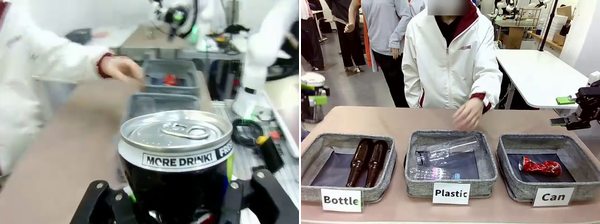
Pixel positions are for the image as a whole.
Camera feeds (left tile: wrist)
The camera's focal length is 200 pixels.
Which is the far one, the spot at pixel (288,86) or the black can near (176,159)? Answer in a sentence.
Seen from the camera, of the spot at pixel (288,86) and the black can near (176,159) the further one is the spot at pixel (288,86).
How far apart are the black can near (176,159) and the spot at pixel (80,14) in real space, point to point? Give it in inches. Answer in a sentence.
The estimated distance from the spot at pixel (80,14) to the black can near (176,159) is 115.1 in.
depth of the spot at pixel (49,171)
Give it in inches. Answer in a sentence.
The spot at pixel (49,171) lies at roughly 18.1 in from the camera.
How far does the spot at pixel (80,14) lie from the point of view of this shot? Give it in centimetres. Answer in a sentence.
The distance from the camera to the spot at pixel (80,14) is 247.0 cm.
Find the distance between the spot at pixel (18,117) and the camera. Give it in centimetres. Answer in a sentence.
Looking through the camera, the spot at pixel (18,117) is about 54.5 cm away.
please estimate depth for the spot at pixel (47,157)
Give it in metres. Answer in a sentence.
The spot at pixel (47,157) lies at roughly 0.500 m from the camera.
